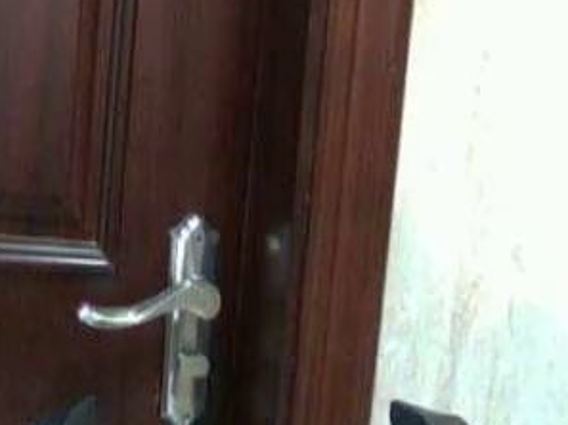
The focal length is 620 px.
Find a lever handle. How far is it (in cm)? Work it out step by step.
Position in the image: (194, 297)
Endpoints: (77, 312), (219, 295)
Size in the image = sqrt((219 - 77)^2 + (312 - 295)^2) = 143 px
Physical size ≈ 11.8 cm
Distance from the camera = focal length * physical size / size in the image = 620 * 11.8 / 143 = 51.2 cm
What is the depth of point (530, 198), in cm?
54.5
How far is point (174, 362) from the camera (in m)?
0.543
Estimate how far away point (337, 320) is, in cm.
47.5
